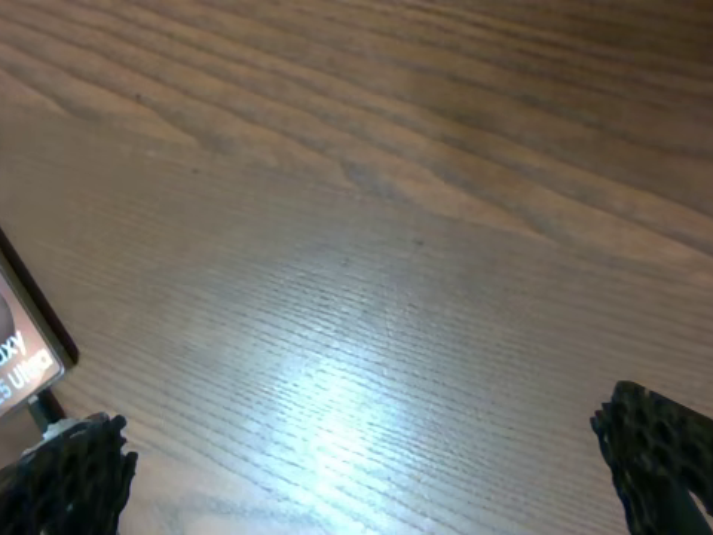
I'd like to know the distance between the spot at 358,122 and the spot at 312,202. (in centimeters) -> I get 4.6 centimeters.
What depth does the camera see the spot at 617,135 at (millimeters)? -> It's about 216 millimeters away.
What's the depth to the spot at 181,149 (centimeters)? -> That's 25.9 centimeters.
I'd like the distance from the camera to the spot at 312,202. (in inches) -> I'd estimate 9.7 inches.
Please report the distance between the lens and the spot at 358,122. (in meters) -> Around 0.238 meters.
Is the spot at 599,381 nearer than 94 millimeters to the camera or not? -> no
